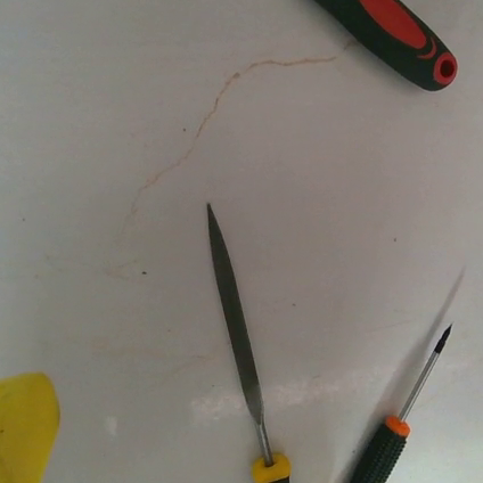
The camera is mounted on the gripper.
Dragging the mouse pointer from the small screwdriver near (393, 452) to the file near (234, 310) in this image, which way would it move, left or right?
left
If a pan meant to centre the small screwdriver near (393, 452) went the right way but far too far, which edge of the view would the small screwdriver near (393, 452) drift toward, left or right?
left
